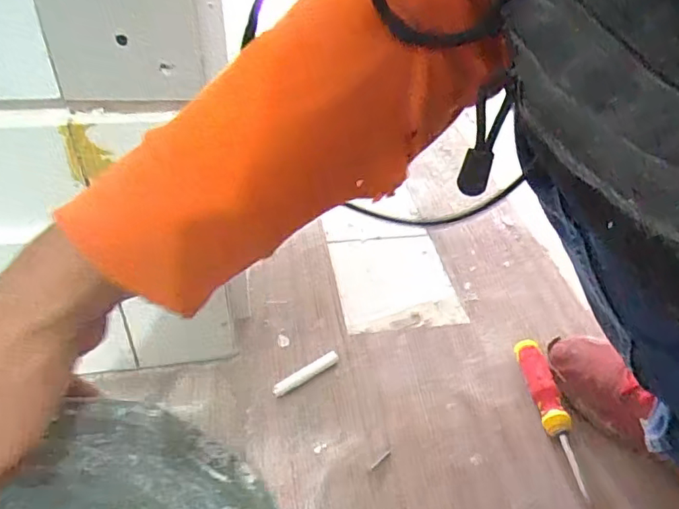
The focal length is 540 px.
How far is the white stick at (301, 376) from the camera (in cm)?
57.3
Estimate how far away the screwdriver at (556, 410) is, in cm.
54.1
